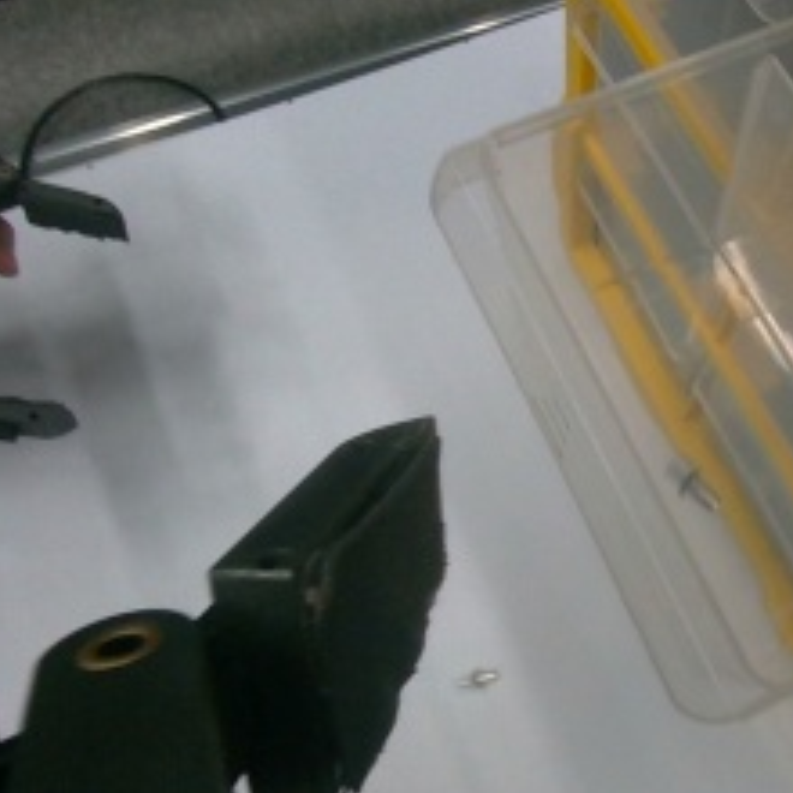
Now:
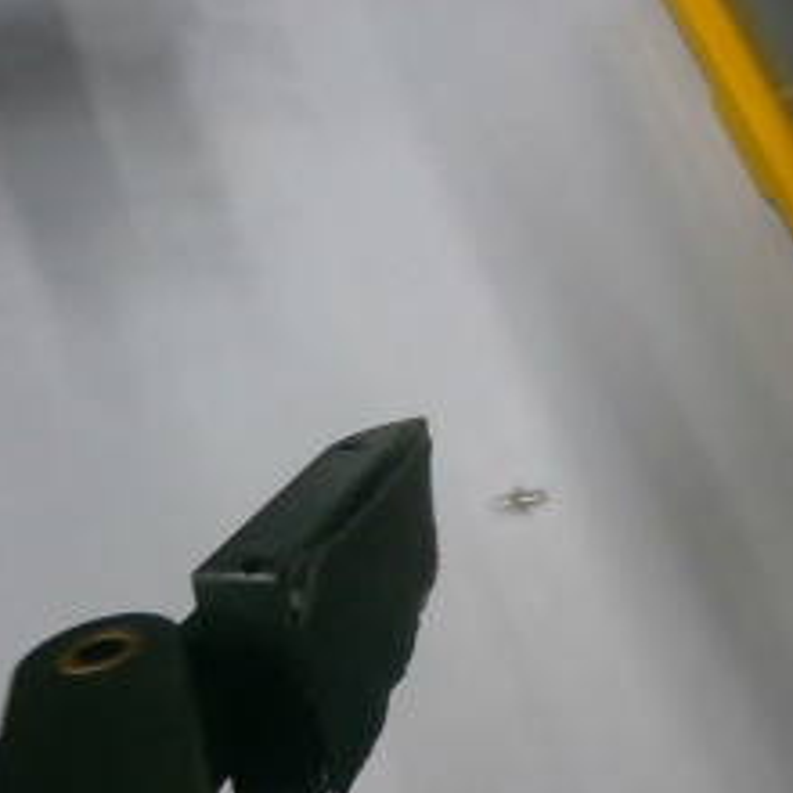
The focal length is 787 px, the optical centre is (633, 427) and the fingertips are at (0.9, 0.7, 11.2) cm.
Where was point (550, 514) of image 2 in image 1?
[501, 687]
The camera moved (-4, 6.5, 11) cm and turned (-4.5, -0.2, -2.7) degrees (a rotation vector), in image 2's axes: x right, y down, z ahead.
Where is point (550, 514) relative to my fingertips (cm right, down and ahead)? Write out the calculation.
In image 1: (501, 687)
Lens distortion: small
With the camera's turn undone = (501, 687) rotated by (4.5, 0.2, 2.7) degrees = (496, 614)
Disparity in y = 614 - 514 = 100 px
Pixels from centre = 614 - 427 = 187 px
Depth = (focal length · move down - pixels from centre · move ahead) / disparity = (787 · 6.5 - 187 · 11) / 100 = (5115.5 - 2057) / 100 = 3058.5 / 100 = 30.6 cm
Right of the camera = (x - centre x) · depth / focal length = (550 - 633) · 30.6 / 787 = -3.2 cm
Down from the camera = (y - centre y) · depth / focal length = (514 - 427) · 30.6 / 787 = 3.4 cm
From the fingertips = (right, down, depth) - fingertips = (-3.2, 3.4, 30.6) - (0.9, 0.7, 11.2) = (-4.1, 2.7, 19.4) cm
Between the fingers? no
